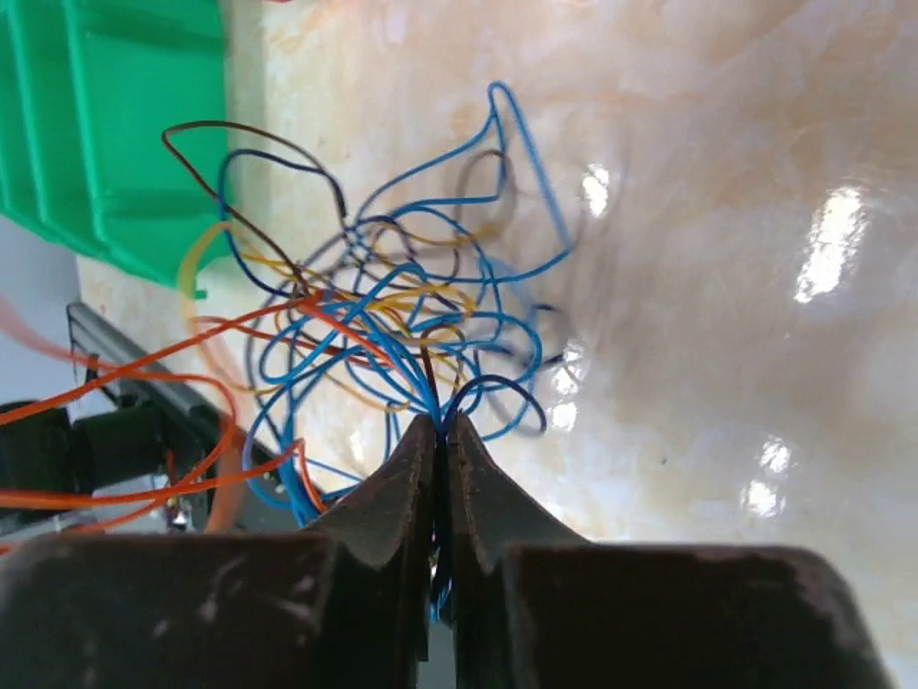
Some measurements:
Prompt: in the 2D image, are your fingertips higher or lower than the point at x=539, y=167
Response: In the 2D image, the fingertips appear lower than the point at x=539, y=167.

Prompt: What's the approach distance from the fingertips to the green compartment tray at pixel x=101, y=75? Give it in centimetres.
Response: The green compartment tray at pixel x=101, y=75: 20.6 centimetres.

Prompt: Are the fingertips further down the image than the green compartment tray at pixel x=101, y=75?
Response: Yes.

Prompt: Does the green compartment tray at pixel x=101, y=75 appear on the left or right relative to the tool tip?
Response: From what I can see, left.

